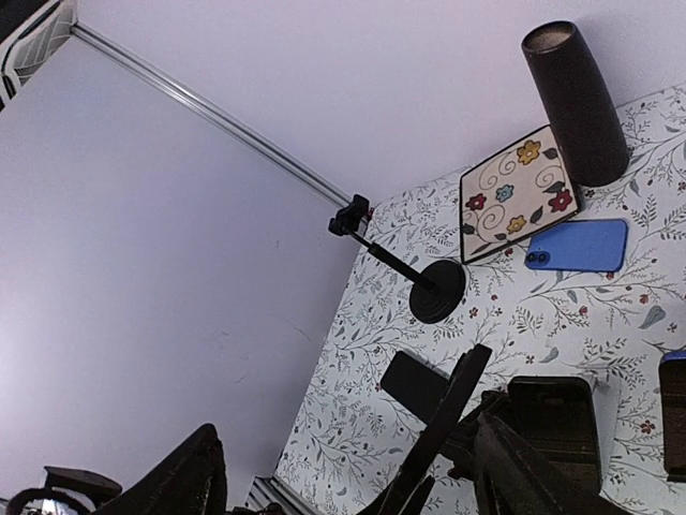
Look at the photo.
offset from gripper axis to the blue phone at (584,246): Right: 30 cm and down: 7 cm.
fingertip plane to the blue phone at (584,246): 30 cm.
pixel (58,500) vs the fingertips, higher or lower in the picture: Lower.
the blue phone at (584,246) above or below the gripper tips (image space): Above.
